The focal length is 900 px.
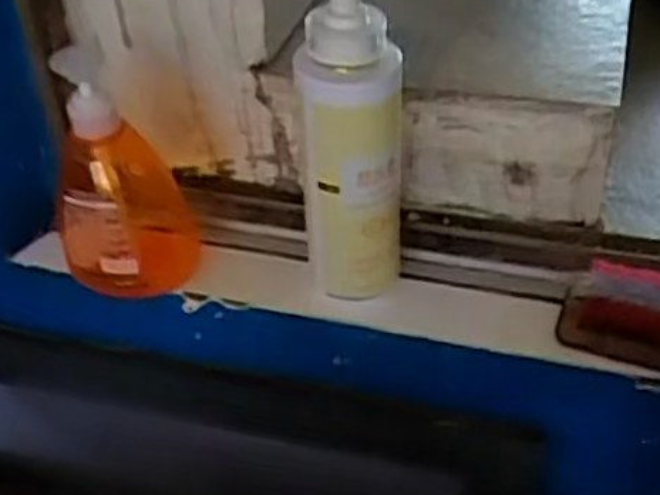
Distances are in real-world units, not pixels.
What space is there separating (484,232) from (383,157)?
0.143 m

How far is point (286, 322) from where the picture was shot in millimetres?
623

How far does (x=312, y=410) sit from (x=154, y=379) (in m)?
0.123

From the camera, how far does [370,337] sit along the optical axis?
1.988 ft

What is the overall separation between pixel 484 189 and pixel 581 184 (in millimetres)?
72

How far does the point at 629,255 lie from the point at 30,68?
17.00 inches

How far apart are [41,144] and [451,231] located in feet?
1.012

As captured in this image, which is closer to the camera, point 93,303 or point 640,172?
point 93,303

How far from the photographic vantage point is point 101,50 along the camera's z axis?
2.198 feet

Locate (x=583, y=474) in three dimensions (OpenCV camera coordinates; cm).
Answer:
(17.5, 15.6, 61.4)

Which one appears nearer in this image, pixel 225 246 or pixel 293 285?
pixel 293 285

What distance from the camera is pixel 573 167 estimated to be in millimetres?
626

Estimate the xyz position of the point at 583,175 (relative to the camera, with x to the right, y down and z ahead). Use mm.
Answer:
(179, -50, 629)

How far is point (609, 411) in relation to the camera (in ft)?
1.909

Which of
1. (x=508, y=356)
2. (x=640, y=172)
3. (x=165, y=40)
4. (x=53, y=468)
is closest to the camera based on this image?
(x=508, y=356)

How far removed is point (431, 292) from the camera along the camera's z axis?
0.632 metres

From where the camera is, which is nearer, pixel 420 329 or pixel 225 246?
pixel 420 329

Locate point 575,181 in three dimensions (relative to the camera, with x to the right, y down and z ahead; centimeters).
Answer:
(17.4, -4.7, 63.3)

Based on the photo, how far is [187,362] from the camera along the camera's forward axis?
67.6cm

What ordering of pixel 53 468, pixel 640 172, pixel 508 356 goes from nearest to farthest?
pixel 508 356, pixel 53 468, pixel 640 172

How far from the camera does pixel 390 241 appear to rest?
0.566 m

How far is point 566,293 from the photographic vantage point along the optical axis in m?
0.601

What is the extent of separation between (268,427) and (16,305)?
0.727 feet
